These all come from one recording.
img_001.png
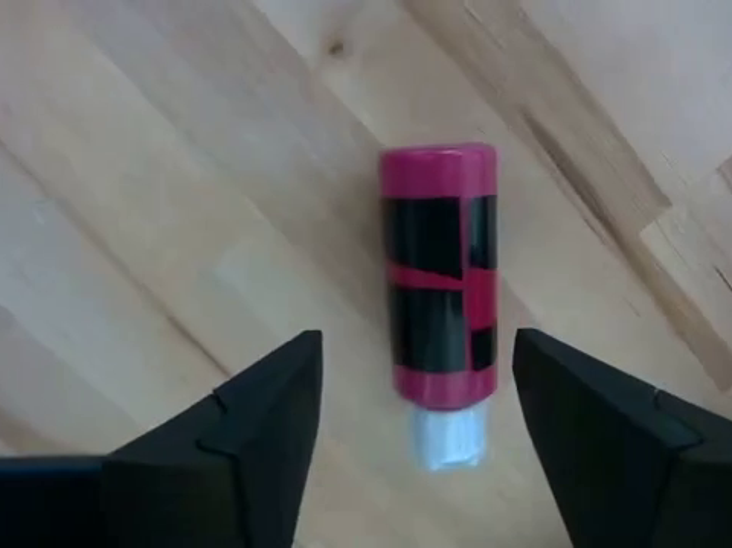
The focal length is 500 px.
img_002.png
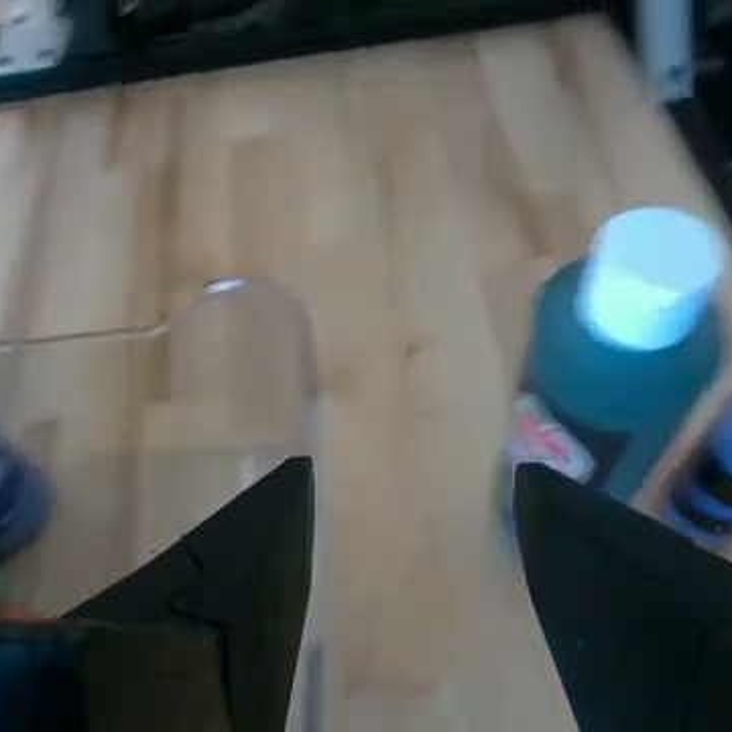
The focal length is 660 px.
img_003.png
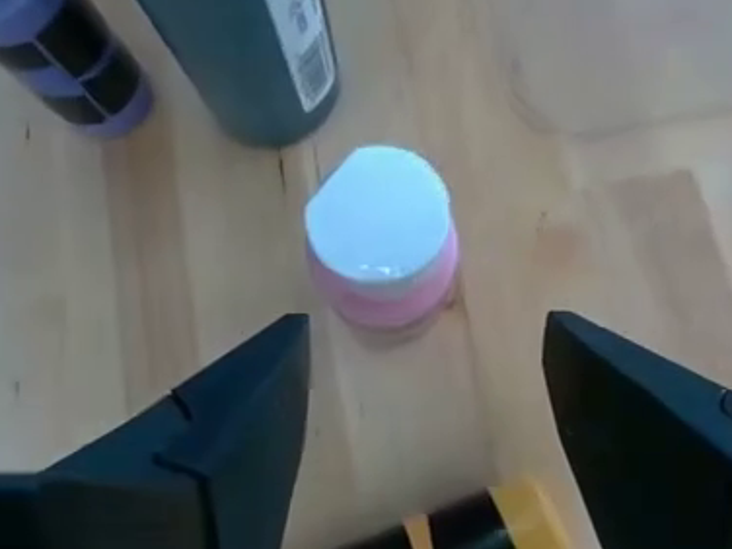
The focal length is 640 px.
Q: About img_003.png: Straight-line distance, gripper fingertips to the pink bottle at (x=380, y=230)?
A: 0.9 inches
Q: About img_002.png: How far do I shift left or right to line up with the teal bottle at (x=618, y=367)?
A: 2.1 inches to the right
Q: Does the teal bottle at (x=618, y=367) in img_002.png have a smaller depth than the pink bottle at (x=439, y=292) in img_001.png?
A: No
